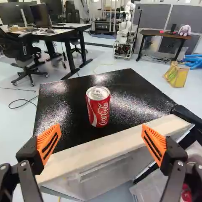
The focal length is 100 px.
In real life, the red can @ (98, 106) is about 11 centimeters long.
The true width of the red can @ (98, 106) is 5 centimeters.
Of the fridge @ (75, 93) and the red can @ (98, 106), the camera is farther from the fridge.
